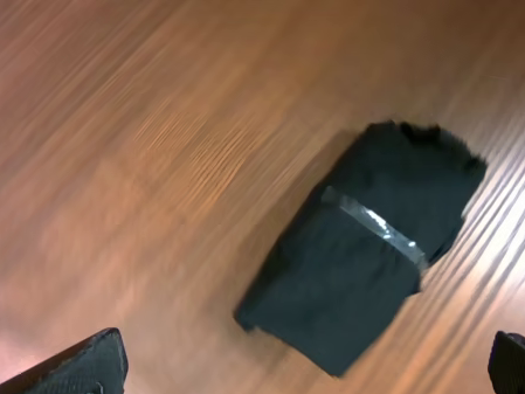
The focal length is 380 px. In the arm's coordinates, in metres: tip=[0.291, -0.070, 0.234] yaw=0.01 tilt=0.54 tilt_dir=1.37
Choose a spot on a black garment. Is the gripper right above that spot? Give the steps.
Black garment: pixel (334, 284)
Spot straight below the gripper: (285, 281)
Error right in the picture ~ 0.037 m
Error up in the picture ~ -0.002 m
Picture right, in the arm's axes = (cos(yaw), sin(yaw)) = (cos(0.01), sin(0.01)) = (1.000, 0.010)
Picture up, in the arm's axes = (-sin(yaw), cos(yaw)) = (-0.010, 1.000)
Move = error right * picture right + error up * picture up = 0.037 * (1.000, 0.010) + (-0.002) * (-0.010, 1.000) = (0.037, -0.002) m
Goal = tip + move = (0.291, -0.070) + (0.037, -0.002) = (0.328, -0.072) m
Distance to move = sqrt(0.037**2 + (-0.002)**2) = 0.037 m
Lined up (within 0.02 m)? 0.037 >= 0.02, so no
